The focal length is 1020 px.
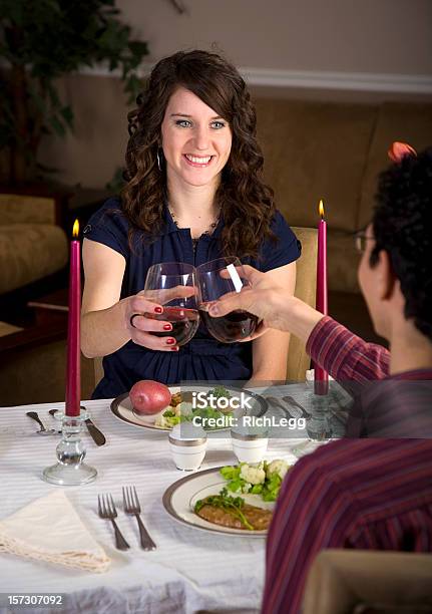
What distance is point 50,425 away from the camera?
1.66 meters

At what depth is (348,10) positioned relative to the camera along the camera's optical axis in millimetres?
4828

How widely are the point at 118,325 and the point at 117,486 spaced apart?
561 mm

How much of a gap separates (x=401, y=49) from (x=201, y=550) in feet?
13.0

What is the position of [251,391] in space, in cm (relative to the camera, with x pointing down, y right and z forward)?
(15, 6, 181)

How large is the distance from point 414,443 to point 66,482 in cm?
70

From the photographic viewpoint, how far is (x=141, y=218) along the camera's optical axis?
2223 millimetres

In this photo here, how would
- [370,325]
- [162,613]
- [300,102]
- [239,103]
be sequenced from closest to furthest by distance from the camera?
[162,613] < [239,103] < [370,325] < [300,102]

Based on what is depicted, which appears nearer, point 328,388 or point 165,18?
point 328,388

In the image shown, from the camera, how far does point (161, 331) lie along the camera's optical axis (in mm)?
1437

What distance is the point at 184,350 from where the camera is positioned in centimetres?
220

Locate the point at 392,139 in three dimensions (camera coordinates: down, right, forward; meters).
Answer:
(-0.74, 0.78, 4.48)

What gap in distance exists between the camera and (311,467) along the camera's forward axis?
866 millimetres

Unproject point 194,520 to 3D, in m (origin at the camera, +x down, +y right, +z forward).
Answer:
(0.27, -0.03, 1.30)

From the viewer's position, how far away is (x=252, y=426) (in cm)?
154

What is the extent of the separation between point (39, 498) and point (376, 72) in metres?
3.89

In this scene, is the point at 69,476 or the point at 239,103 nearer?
the point at 69,476

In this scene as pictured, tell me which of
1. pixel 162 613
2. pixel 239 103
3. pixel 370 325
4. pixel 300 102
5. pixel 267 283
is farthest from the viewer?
pixel 300 102

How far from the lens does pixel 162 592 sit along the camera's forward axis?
3.83 ft

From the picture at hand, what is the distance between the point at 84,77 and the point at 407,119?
75.4 inches

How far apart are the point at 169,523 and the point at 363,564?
0.59m

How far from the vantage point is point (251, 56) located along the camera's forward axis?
16.8ft

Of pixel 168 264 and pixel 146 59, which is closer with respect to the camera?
pixel 168 264
